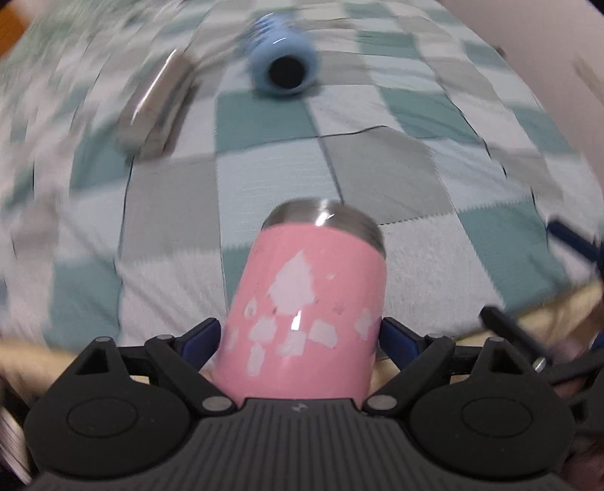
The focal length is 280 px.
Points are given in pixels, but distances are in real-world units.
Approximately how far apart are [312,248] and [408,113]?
21.5 cm

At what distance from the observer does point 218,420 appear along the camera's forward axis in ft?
0.177

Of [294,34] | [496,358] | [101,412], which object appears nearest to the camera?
[101,412]

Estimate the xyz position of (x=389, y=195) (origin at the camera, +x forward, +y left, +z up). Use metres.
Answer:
(0.203, -0.066, 0.044)

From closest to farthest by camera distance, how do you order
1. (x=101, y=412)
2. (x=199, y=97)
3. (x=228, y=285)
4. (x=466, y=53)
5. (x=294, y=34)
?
1. (x=101, y=412)
2. (x=228, y=285)
3. (x=294, y=34)
4. (x=199, y=97)
5. (x=466, y=53)

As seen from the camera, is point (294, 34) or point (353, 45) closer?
point (294, 34)

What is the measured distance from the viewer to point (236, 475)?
0.040 meters

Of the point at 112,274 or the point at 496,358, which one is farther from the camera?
the point at 112,274

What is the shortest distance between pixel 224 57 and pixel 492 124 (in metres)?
0.340

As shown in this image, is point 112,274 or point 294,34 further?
point 294,34

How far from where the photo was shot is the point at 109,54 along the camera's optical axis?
1.189 ft

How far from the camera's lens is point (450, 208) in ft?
0.642

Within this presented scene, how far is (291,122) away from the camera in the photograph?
23.8 cm

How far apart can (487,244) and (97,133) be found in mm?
397

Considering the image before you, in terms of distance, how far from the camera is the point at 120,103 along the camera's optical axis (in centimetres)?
25.6

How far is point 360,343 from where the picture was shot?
108 mm

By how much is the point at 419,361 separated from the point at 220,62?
0.380 m

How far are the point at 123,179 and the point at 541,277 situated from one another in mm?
371

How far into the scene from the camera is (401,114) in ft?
0.787

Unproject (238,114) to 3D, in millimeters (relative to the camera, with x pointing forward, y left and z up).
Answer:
(246, 61, 134)

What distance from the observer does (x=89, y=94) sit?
299mm

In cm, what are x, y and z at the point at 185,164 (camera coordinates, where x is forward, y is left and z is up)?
(22.2, 10.1, 7.6)

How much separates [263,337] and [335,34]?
1.408ft
